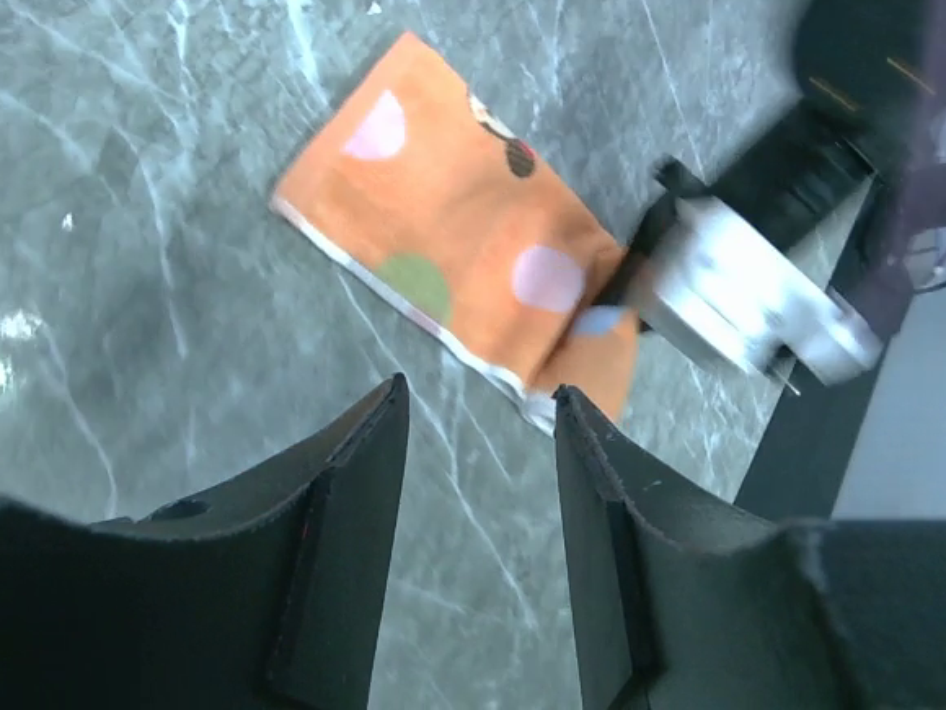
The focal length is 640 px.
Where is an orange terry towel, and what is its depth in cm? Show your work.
Pixel: (413, 188)
Opposite edges: (337, 116), (633, 366)
Size in the image = √((633 − 337)² + (366 − 116)²) = 387 px
True size ≈ 20.6 cm
Distance from the camera = focal length × true size ÷ size in the image = 640 × 20.6 ÷ 387 = 34.1 cm
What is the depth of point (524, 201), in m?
0.38
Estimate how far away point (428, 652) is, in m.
0.33
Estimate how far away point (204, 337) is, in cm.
27.5
